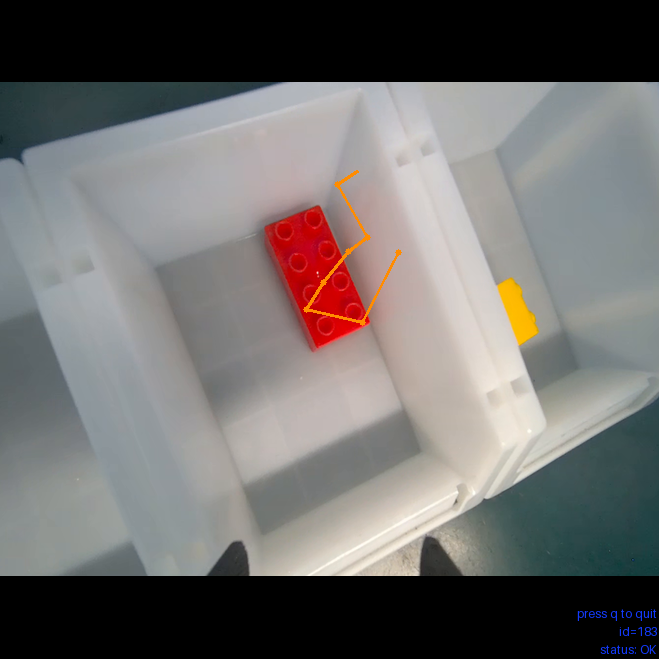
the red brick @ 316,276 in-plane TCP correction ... 0.006 m left, 0.045 m up
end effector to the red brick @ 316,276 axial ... 0.104 m
